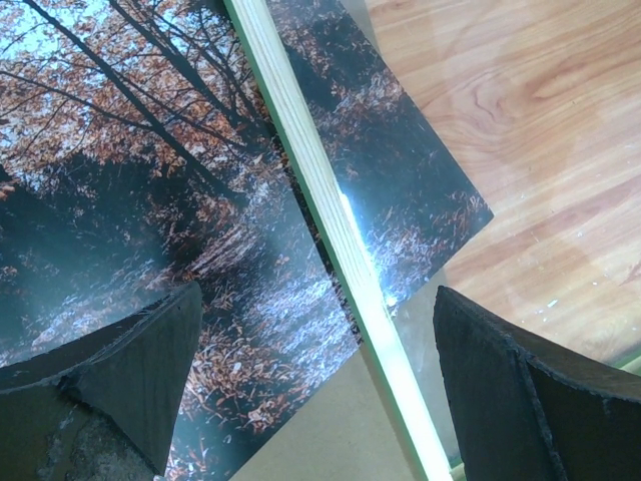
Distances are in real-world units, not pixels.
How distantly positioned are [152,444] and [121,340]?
3.1 cm

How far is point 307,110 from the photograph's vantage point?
0.800 feet

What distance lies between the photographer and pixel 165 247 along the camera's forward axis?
241mm

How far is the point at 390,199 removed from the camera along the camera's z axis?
0.895 feet

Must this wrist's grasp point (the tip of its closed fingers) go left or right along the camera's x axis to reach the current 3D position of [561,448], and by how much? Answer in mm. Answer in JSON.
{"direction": "right", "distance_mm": 42}

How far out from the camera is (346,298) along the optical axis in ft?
0.87

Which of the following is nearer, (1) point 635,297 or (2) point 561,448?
(2) point 561,448

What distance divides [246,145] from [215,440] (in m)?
0.17

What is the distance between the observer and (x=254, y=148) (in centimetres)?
25.0

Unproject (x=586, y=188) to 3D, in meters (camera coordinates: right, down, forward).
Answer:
(0.193, -0.037, 0.312)

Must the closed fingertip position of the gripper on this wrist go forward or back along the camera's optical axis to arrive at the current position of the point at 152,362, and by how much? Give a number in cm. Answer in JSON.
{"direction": "back", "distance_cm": 4.4}

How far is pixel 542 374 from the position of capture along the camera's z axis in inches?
3.09

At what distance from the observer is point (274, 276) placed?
255 mm

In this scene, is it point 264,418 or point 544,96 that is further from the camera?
point 544,96

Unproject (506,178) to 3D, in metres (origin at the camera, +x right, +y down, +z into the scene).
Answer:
(0.128, -0.042, 0.298)

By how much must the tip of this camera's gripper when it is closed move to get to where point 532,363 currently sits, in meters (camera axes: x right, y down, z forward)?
(0.043, 0.005, -0.065)

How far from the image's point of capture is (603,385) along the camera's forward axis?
2.78 inches

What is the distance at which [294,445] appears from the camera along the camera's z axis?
0.26m

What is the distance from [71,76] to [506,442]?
0.834 feet

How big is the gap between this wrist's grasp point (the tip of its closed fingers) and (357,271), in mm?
114

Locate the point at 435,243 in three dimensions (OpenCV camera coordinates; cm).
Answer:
(7.5, 0.2, 28.4)

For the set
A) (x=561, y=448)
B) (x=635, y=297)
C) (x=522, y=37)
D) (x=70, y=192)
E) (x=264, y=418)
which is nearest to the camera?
(x=561, y=448)

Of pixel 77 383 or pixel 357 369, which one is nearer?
pixel 77 383

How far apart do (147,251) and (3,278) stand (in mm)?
72

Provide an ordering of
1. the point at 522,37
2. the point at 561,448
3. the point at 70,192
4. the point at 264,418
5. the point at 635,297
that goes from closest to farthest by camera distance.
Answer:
the point at 561,448 → the point at 70,192 → the point at 264,418 → the point at 522,37 → the point at 635,297

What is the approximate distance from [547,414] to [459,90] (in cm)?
25.0

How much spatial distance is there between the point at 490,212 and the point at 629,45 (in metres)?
0.16
